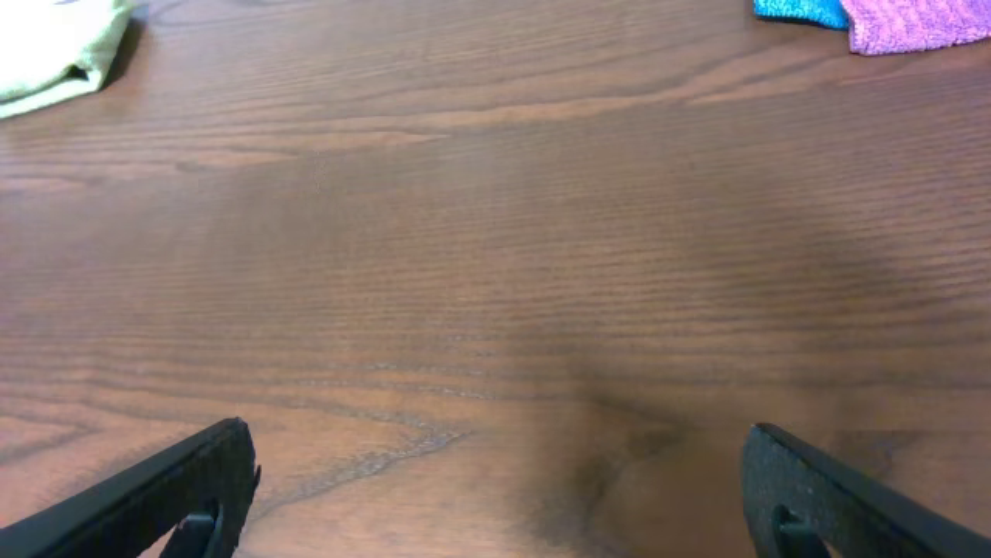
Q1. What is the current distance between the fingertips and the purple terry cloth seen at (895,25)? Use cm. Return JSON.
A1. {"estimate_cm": 32.0}

